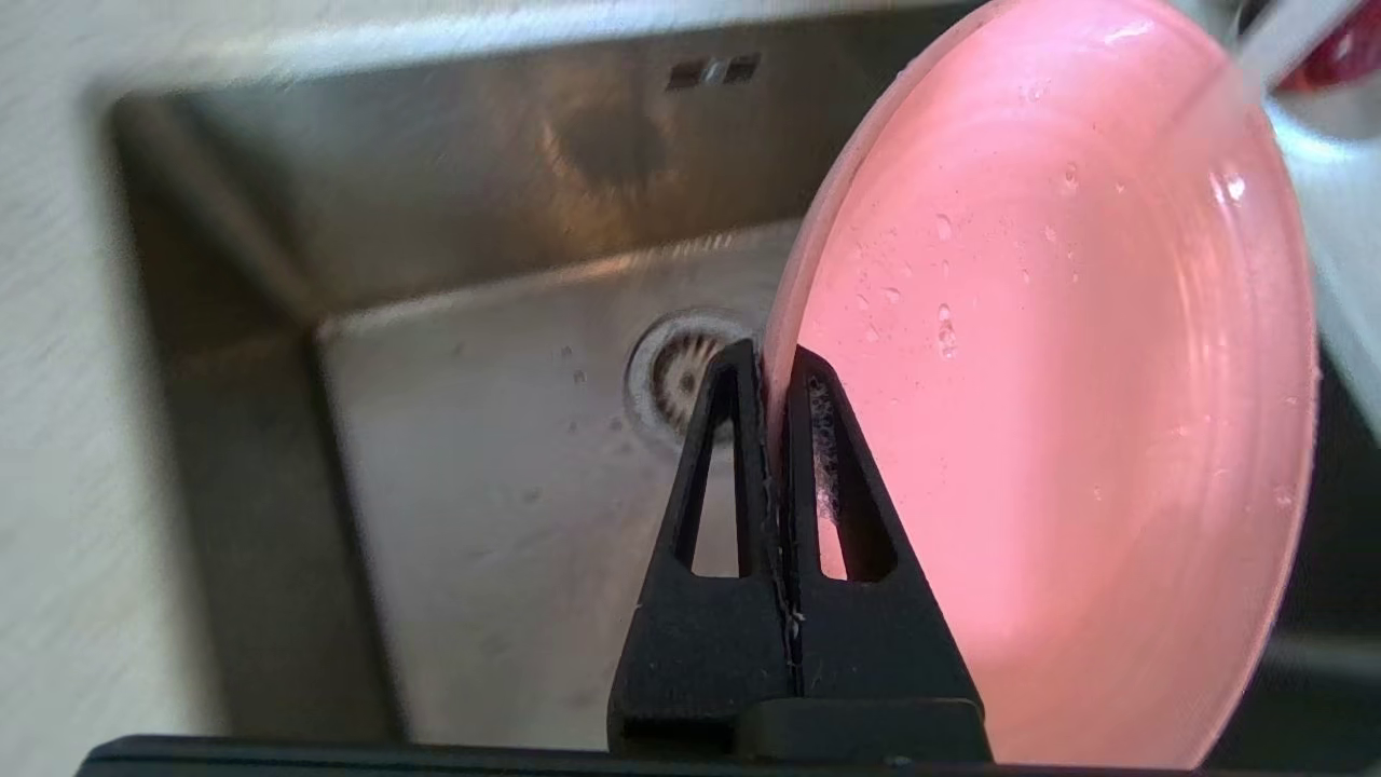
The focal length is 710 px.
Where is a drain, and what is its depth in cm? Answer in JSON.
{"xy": [683, 341], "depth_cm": 48.2}
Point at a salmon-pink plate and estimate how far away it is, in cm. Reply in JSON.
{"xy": [1048, 282], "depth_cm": 19.6}
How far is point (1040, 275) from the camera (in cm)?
19.5
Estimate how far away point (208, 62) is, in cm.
24.5
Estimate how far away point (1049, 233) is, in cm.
19.4
